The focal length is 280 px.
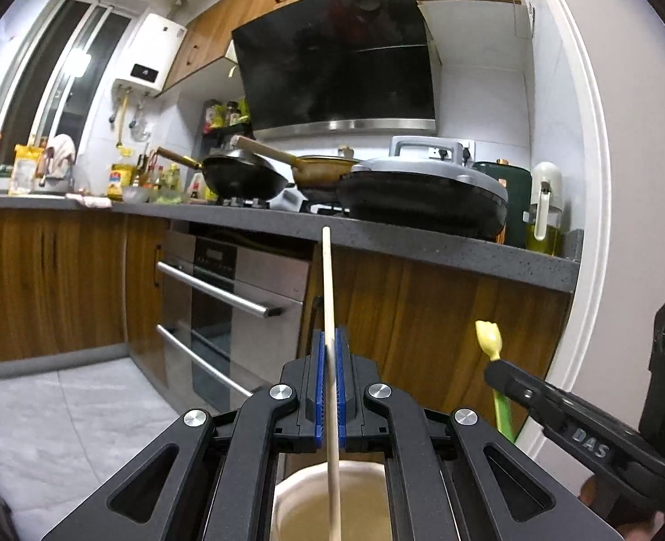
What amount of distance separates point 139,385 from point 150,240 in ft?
2.157

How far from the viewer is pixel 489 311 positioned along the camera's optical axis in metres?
0.355

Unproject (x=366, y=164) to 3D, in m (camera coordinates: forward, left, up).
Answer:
(0.408, -0.053, 0.164)

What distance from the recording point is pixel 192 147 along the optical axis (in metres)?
1.494

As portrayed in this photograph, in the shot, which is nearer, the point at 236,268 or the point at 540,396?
the point at 540,396

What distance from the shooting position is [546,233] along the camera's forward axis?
0.313 metres

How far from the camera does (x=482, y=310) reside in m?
0.361

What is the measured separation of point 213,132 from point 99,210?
789 mm

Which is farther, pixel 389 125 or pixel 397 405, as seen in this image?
pixel 389 125

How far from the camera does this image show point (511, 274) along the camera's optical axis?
1.037 ft

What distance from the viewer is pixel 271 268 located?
21.86 inches

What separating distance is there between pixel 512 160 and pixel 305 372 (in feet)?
3.316

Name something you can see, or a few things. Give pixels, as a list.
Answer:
- chopstick (329, 314)
- pot (285, 490)

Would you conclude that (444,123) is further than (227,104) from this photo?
No

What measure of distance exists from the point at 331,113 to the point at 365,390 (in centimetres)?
114.5

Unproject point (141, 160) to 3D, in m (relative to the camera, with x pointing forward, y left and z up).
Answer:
(1.272, 1.133, 0.655)

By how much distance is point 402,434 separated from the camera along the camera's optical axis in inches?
2.41

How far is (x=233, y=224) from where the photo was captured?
572 millimetres
